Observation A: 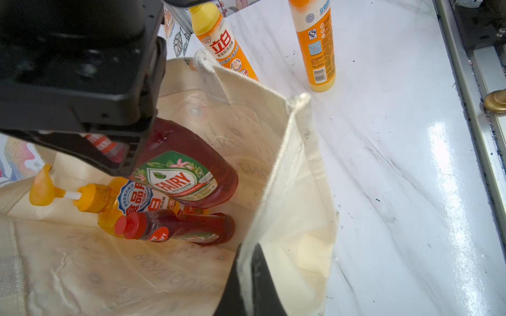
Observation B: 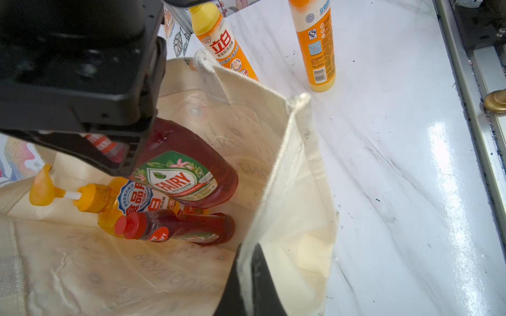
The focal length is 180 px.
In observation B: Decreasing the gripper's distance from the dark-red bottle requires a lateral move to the left.
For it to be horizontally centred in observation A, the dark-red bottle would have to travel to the right.
